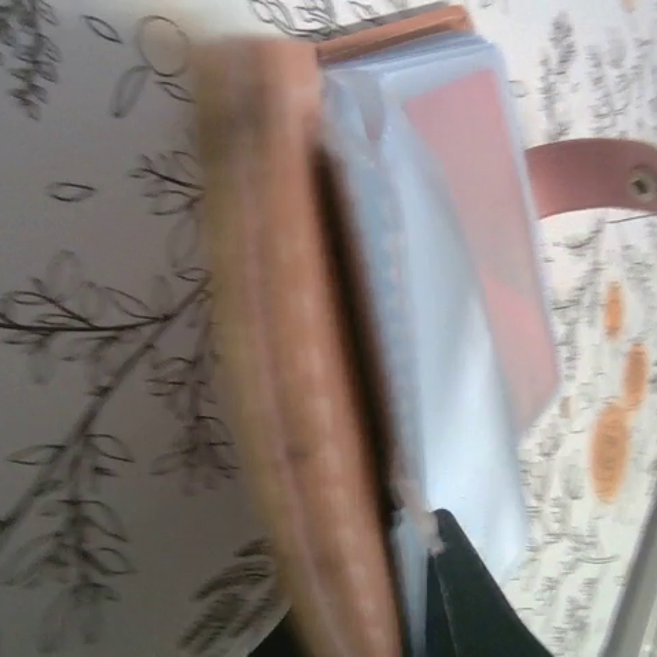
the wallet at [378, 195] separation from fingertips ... 6 centimeters.
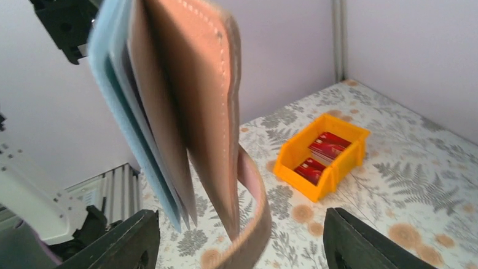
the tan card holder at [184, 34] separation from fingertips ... 7 centimeters.
